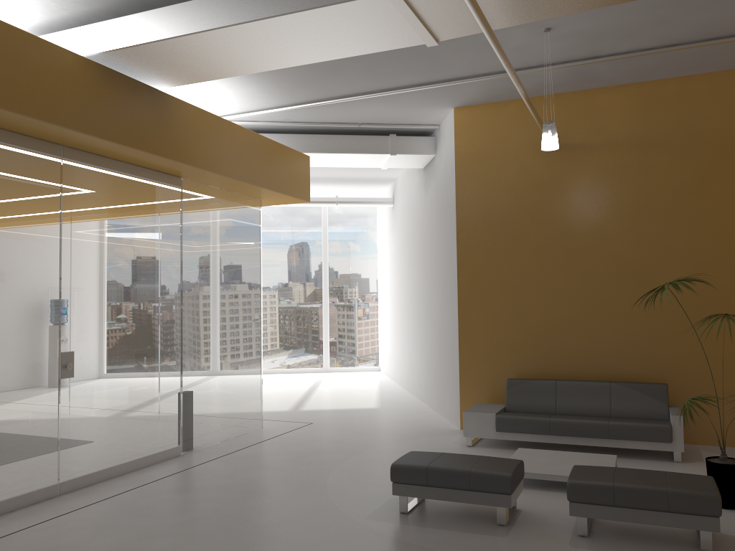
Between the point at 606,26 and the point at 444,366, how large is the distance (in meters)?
5.20

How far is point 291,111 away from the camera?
9064mm

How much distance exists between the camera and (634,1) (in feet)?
19.3

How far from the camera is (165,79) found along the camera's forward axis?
6.46 metres

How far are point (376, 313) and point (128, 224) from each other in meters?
10.5

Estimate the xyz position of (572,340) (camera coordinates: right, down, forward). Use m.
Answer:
(2.65, 0.84, 8.24)

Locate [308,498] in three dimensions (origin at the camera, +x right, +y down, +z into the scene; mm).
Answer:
(-530, 2000, 5695)

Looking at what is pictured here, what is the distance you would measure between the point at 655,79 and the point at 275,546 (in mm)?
6991

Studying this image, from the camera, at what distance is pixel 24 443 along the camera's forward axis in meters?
5.60

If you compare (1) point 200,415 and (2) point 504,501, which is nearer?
(2) point 504,501

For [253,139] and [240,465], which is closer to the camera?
[240,465]

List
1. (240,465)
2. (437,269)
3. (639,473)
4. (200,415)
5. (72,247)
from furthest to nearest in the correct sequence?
1. (437,269)
2. (200,415)
3. (240,465)
4. (72,247)
5. (639,473)

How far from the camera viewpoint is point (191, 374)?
302 inches

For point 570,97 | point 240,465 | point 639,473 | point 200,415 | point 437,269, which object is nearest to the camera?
point 639,473

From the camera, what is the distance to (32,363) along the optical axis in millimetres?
5696

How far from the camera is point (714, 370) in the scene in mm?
7590

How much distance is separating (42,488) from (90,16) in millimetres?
4401

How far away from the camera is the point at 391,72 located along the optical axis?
7.61 meters

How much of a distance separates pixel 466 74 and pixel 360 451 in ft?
15.4

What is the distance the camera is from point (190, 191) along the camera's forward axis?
777cm

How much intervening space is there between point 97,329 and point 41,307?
0.68m

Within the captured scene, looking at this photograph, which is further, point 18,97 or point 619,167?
point 619,167

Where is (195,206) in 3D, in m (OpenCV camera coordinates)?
(-2.12, -0.85, 7.85)
